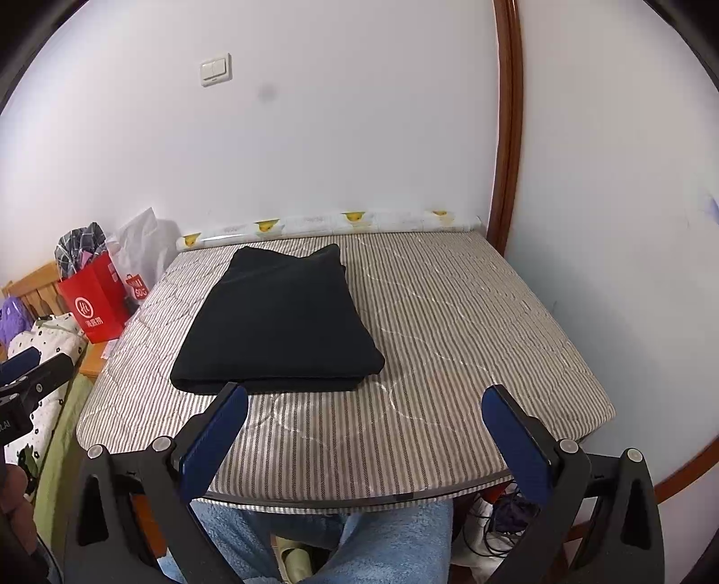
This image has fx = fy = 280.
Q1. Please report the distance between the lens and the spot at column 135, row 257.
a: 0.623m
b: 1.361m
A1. a

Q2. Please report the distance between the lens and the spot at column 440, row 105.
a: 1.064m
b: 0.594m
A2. b

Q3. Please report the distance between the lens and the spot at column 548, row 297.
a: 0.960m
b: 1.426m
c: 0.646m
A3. c

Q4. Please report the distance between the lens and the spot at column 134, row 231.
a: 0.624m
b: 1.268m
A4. a

